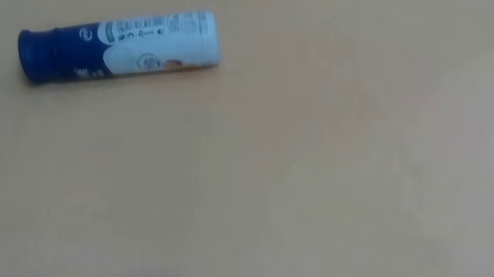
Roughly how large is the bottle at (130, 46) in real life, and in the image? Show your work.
Real span ~ 17.4 cm
Edges: (20, 58), (217, 37)
Span in the image = sqrt((217 - 20)**2 + (58 - 37)**2) = 198 px
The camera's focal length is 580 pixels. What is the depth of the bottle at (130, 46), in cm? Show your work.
Depth = focal length * real span / span in the image = 580 * 17.4 / 198 = 51.0 cm
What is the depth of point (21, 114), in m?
0.531
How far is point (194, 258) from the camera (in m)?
0.443
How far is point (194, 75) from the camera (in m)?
0.563
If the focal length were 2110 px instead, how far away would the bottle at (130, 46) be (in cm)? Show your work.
Depth = focal length * real span / span in the image = 2110 * 17.4 / 198 = 185.4 cm
